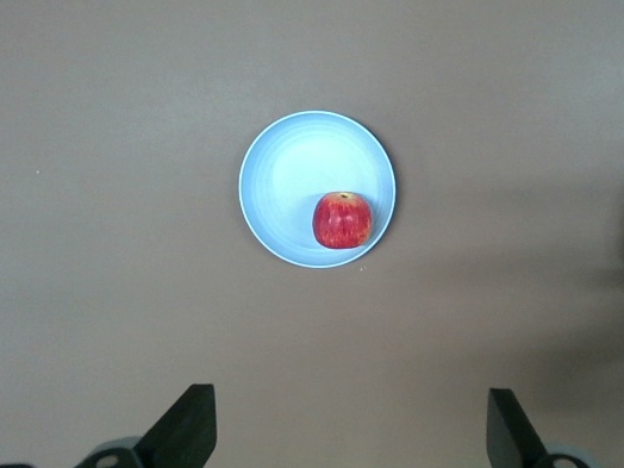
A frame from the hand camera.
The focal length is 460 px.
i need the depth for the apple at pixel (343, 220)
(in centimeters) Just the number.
54.8
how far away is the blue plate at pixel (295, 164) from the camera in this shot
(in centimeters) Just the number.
59.6
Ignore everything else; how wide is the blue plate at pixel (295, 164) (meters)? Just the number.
0.201
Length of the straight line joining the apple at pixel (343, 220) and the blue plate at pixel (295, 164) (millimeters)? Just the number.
110
